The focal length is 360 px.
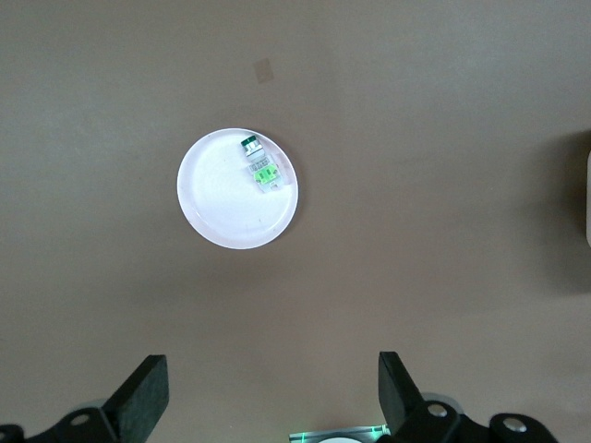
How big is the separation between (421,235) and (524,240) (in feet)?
0.518

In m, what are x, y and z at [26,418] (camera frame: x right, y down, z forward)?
(-0.536, 0.381, 0.702)

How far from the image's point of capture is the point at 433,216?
54.8 centimetres

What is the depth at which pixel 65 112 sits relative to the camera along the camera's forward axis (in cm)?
53.9

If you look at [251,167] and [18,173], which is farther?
[18,173]

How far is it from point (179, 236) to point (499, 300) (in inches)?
20.84

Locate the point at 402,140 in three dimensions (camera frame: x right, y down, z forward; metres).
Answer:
(0.151, -0.124, 0.521)

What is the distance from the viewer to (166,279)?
1.979 ft

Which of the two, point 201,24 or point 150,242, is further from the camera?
point 150,242

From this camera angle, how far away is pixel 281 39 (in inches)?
19.49

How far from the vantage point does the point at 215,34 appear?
498 millimetres

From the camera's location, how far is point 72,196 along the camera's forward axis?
1.883 ft

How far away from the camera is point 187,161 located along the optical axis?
53.7cm

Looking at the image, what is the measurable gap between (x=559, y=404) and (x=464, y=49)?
0.614 metres

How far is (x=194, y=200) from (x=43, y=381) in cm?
48.0

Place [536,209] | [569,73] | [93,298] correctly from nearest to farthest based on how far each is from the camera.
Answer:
1. [569,73]
2. [536,209]
3. [93,298]

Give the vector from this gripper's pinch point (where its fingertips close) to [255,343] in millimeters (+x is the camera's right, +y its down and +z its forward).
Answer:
(-65, 145, 462)

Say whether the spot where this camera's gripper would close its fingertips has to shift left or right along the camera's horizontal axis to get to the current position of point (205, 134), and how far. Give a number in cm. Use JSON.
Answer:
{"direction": "left", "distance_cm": 12.9}

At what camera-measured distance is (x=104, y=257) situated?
600mm

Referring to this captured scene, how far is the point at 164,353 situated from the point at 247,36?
543 millimetres

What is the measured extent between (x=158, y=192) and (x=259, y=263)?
0.645ft

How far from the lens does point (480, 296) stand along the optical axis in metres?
0.577

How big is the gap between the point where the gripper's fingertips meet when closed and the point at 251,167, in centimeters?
39.6

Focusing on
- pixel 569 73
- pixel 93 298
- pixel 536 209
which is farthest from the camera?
pixel 93 298

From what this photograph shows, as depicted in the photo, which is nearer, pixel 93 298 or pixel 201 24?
pixel 201 24

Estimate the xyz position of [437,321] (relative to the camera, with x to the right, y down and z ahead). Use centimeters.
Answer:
(23.1, 16.0, 59.4)

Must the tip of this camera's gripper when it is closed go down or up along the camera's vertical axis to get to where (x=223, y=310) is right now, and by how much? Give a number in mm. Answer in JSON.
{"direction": "down", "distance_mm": 84}
